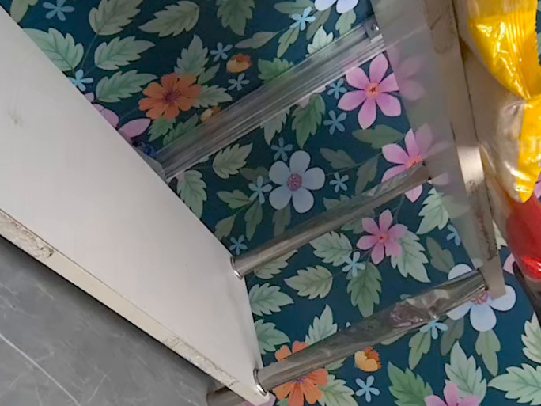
### I need to know which is nearer the camera, the spot at (58,258) or the spot at (168,274).
The spot at (58,258)

### Compute the depth of the spot at (34,203) in camera coordinates. Measure in cm. No need to be exact.
37 cm

### Please give distance of the spot at (449,70) from the spot at (168,274). Measure in cm. No need to be exact.
30 cm

### Is the spot at (413,236) more than 130 cm from where the picture was taken?
No

### i need the depth for the spot at (449,70)
Measure in cm. No need to be exact.
33 cm

### From this vantage point, how far off is the spot at (115,297)? Measure in cm. No need to be exact.
41 cm

### Where along the depth axis is the spot at (41,287), counting from the camera? Measure in cm. No need to be exact.
44 cm

